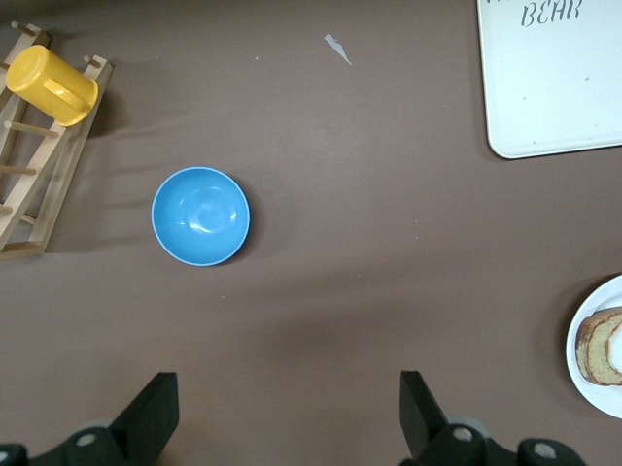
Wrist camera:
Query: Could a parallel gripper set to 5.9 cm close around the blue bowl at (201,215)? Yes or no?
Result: No
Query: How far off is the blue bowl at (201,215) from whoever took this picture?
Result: About 55.1 cm
